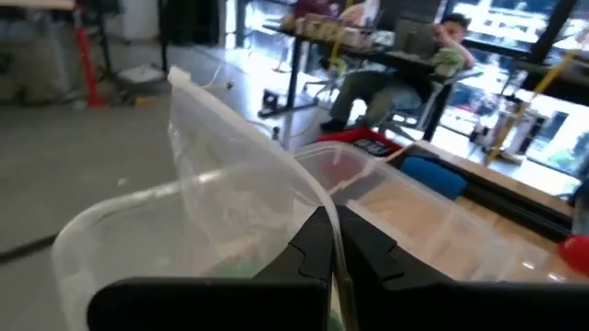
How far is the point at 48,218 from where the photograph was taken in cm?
136.6

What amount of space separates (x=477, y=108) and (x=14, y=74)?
4.200 metres

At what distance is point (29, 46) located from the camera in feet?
7.564

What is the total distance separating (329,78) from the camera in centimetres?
352.3

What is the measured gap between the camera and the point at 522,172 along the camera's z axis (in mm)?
2396

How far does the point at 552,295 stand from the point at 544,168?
325.4 cm

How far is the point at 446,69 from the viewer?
1.625 meters

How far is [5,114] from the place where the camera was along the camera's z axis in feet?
6.878

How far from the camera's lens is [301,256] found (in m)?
0.067

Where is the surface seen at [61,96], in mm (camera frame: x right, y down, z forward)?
(-1936, -594, 2413)

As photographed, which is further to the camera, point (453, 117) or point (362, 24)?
point (453, 117)

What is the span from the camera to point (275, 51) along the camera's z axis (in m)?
4.243

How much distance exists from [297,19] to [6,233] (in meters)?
2.148

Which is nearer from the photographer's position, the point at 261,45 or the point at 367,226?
the point at 367,226

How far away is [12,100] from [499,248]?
124.83 inches

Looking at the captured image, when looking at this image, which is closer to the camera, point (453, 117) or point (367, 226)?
point (367, 226)

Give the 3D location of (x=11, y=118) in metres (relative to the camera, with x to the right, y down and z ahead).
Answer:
(-1.999, -0.352, 2.062)

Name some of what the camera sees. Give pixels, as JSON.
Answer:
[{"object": "clear bag", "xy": [230, 175]}]
